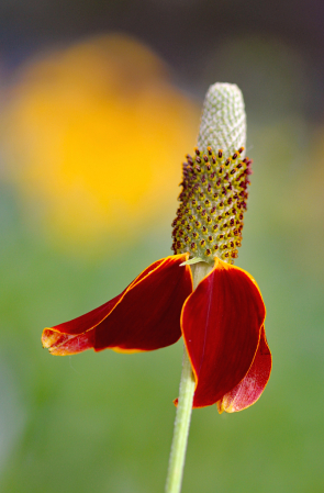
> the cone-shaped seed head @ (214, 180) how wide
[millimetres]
10 millimeters
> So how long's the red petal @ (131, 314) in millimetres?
24 millimeters
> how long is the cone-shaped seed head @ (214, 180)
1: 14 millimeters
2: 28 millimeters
2
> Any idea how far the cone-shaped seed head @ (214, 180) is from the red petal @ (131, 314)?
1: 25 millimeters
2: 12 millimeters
1
